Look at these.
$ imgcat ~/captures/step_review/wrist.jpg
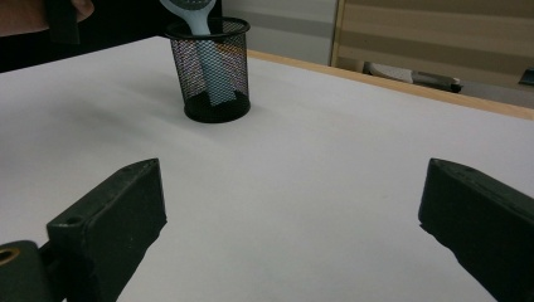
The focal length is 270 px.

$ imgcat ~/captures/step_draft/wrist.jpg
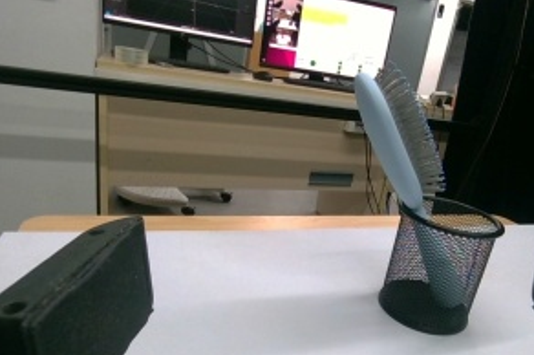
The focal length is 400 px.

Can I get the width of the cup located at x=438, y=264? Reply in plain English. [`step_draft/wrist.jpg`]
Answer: Something like 7.6 cm.
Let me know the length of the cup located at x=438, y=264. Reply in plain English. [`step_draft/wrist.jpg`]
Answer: It measures roughly 12.8 cm.
